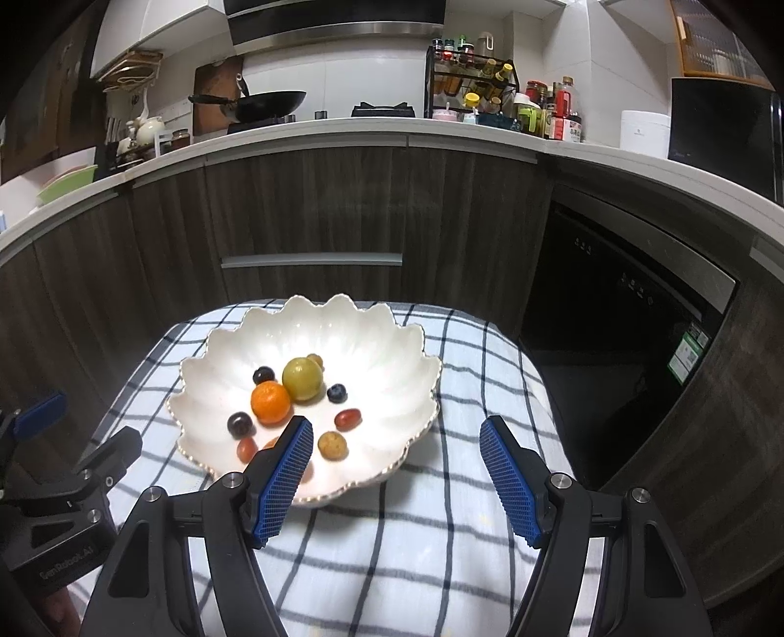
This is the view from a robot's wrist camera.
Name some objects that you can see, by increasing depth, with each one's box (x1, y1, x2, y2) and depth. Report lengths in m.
- dark blueberry: [227, 412, 254, 440], 0.267 m
- orange fruit: [250, 381, 291, 425], 0.280 m
- green round fruit: [282, 357, 323, 402], 0.305 m
- dark blueberry: [327, 384, 347, 403], 0.320 m
- dark blueberry: [253, 366, 275, 385], 0.326 m
- white scalloped bowl: [167, 294, 441, 507], 0.350 m
- black microwave oven: [520, 185, 736, 490], 0.444 m
- black frying pan: [188, 74, 306, 123], 0.696 m

